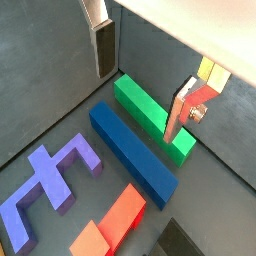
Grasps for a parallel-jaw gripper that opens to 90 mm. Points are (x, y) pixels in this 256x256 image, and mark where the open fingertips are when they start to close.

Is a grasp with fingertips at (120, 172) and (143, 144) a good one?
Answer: Yes

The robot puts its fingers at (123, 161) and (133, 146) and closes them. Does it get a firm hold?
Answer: No

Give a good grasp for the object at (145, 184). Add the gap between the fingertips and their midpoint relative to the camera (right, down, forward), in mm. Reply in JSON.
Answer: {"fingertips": [[116, 170], [139, 137]], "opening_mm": 74, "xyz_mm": [7, 36, 314]}

